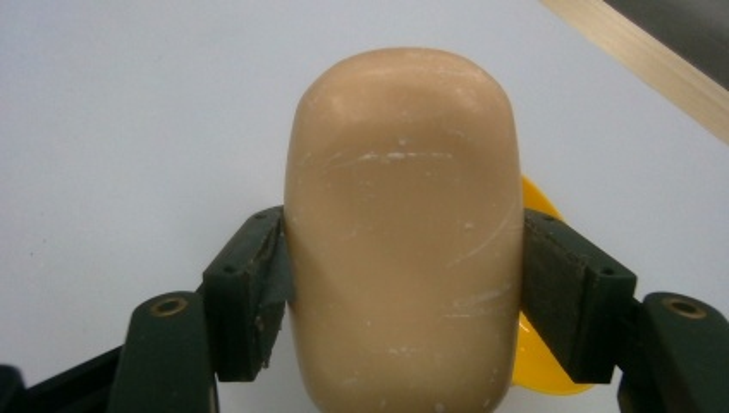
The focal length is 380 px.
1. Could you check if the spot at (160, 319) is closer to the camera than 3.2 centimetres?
no
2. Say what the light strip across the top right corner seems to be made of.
It seems to be made of wood.
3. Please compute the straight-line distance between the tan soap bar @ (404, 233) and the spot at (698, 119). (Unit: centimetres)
34.7
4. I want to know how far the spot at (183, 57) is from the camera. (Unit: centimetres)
23.5
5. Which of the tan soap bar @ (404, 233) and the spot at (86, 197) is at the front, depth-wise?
tan soap bar @ (404, 233)
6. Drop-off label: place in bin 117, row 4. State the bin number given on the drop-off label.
Bin 117
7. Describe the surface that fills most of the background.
A plain, pale whitish surface
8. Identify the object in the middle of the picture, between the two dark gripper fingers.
It is a tan, rounded bar that looks like soap.
